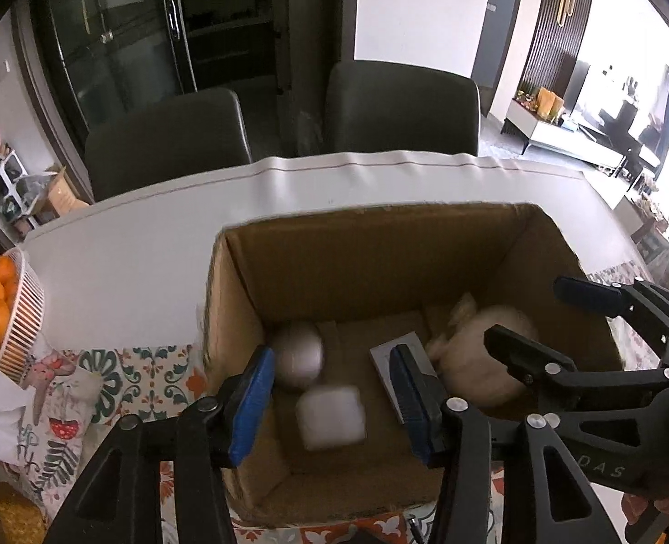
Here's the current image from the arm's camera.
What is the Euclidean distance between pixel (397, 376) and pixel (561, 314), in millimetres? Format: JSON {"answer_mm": 163}
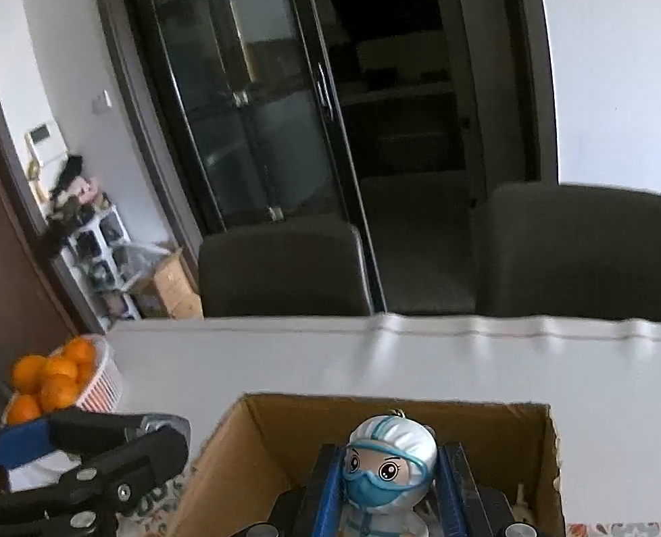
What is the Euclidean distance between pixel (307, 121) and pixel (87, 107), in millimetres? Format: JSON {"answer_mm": 1098}
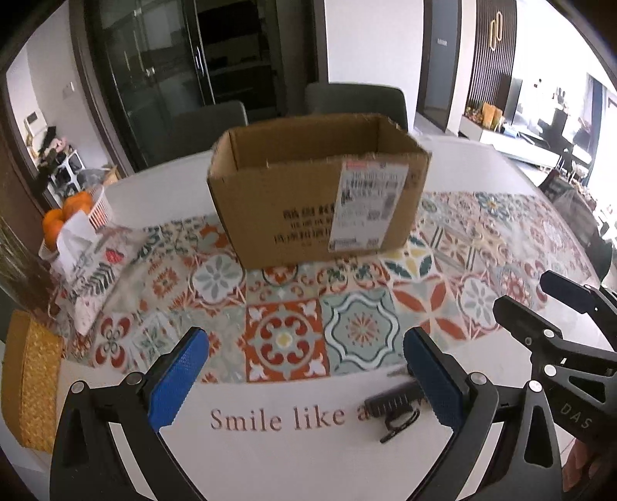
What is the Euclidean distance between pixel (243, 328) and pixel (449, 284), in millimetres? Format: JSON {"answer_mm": 286}
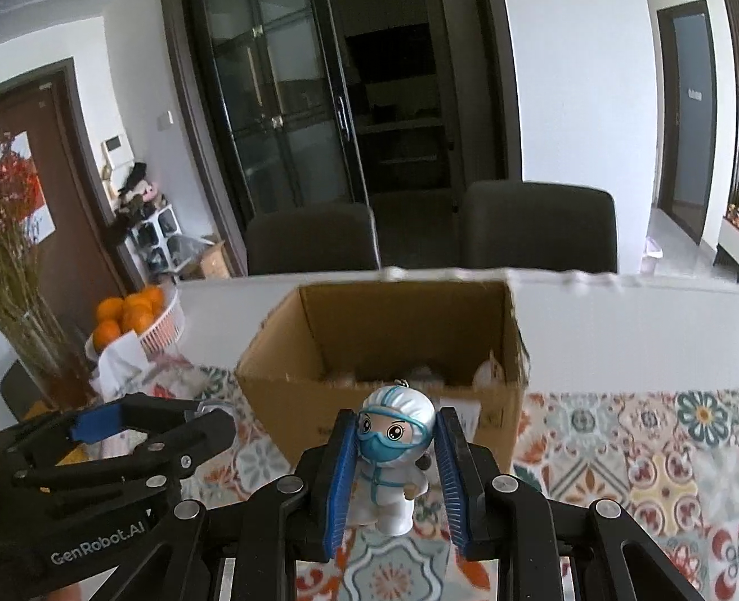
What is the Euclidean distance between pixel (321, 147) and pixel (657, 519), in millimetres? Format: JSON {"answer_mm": 1722}
